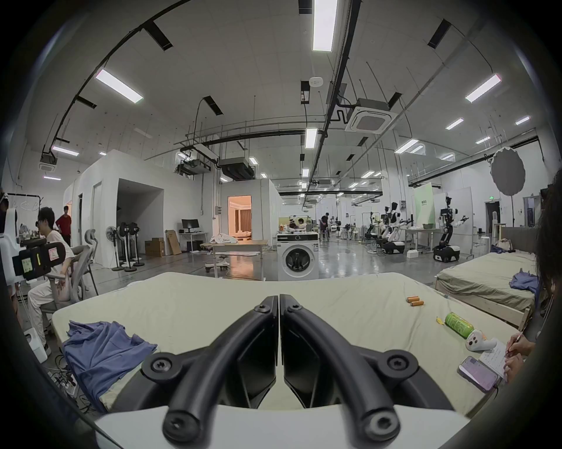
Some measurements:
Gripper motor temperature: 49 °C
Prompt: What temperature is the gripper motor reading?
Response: It reads 49 °C.

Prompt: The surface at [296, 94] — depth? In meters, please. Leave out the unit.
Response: 4.57

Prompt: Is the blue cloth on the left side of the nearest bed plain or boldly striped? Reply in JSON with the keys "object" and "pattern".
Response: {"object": "blue cloth", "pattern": "plain"}

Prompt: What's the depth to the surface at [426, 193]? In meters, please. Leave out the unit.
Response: 3.94

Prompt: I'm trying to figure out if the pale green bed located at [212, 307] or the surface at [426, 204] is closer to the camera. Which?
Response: pale green bed located at [212, 307]

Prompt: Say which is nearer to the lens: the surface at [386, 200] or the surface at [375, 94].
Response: surface at [375, 94]

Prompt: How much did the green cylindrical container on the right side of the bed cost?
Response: The photo doesn't show what the green container cost, so I can't tell.

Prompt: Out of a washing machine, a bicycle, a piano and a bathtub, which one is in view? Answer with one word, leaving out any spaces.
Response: Washingmachine

